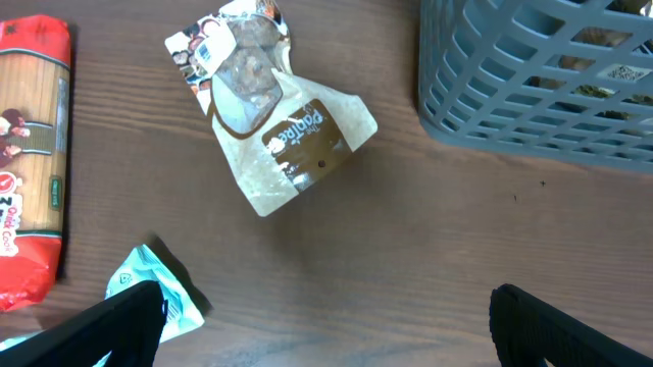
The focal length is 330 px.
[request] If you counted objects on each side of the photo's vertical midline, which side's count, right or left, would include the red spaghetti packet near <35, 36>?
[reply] Left
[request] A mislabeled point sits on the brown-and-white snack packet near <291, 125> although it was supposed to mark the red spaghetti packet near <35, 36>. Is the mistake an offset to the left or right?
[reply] Right
